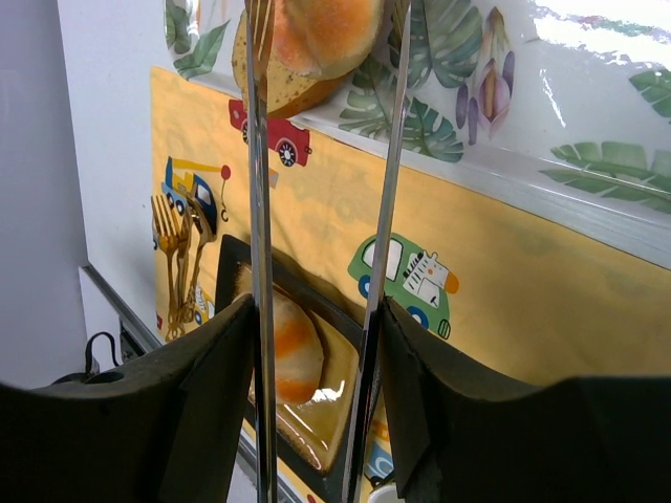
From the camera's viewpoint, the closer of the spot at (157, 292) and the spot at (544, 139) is the spot at (544, 139).
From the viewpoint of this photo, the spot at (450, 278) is 0.251 m away.
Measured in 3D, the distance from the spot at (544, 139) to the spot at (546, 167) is 0.013 m.
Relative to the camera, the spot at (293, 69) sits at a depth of 0.216 m.
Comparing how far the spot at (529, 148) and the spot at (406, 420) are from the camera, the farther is the spot at (529, 148).
